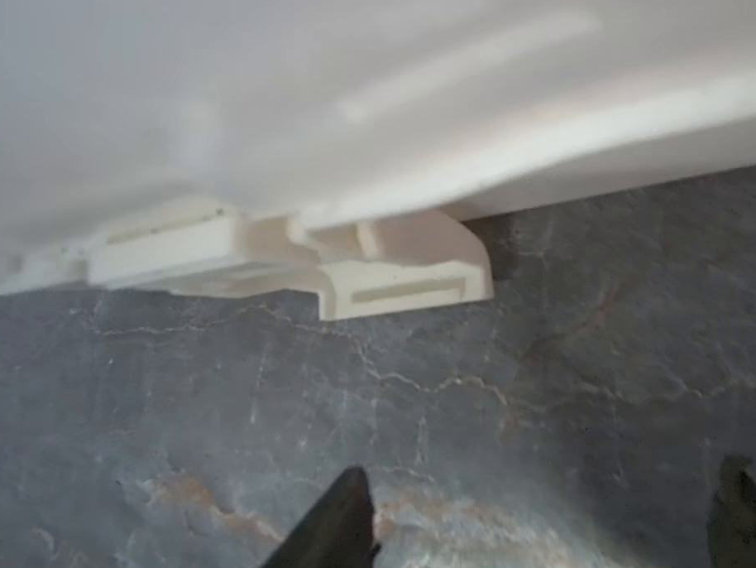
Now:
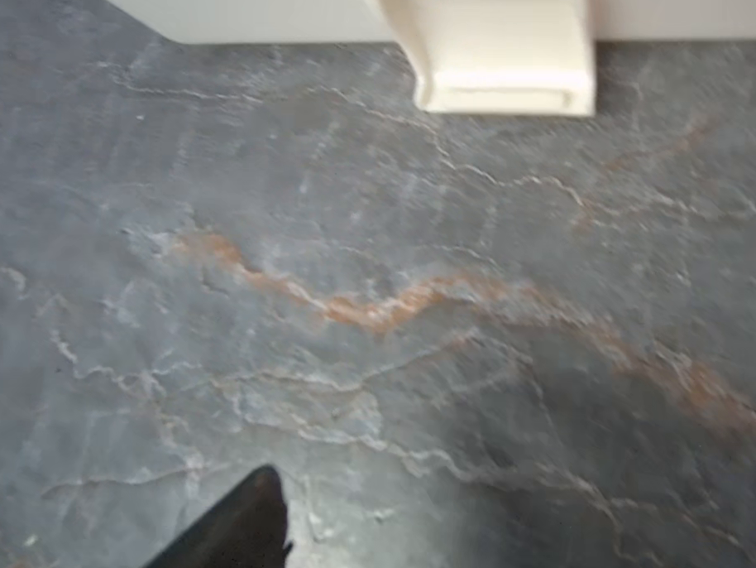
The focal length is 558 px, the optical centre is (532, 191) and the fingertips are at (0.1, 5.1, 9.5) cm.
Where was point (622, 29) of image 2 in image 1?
[499, 206]
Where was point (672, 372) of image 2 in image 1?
out of view
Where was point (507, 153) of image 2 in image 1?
[427, 354]
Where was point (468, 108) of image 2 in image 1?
[373, 312]
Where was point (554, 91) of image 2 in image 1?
[449, 281]
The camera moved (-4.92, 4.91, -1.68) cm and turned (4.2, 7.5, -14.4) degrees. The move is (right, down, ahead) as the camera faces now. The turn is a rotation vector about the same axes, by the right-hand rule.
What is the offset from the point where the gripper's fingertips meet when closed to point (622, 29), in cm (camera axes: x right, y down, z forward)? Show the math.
In image 1: (499, 206)
Lens distortion: small
Without the rotation = (499, 206) rotated by (-4.2, -7.5, 14.4) degrees = (417, 229)
Shift in x = 417 - 622 = -205 px
Pixels from centre = 417 - 532 = -115 px
Depth = (focal length * move right - pixels from centre * move ahead) / shift = (558 * (-4.92) - (-115) * (-1.68)) / (-205) = (-2745.36 - 193.2) / (-205) = -2938.56 / (-205) = 14.3 cm
Right of the camera: about 2.3 cm
Down from the camera: about -3.9 cm
From the fingertips = (right, down, depth) - fingertips = (2.3, -3.9, 14.3) - (0.1, 5.1, 9.5) = (2.2, -9.0, 4.8) cm
Would the fingertips close on that exact spot? no
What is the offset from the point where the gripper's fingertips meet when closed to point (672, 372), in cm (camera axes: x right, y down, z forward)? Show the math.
In image 1: out of view, so can't triangulate
Depth: about 12.9 cm
Right of the camera: about 3.2 cm
Down from the camera: about 3.9 cm
From the fingertips = (right, down, depth) - fingertips = (3.2, 3.9, 12.9) - (0.1, 5.1, 9.5) = (3.1, -1.2, 3.4) cm
Would the fingertips close on that exact spot? no
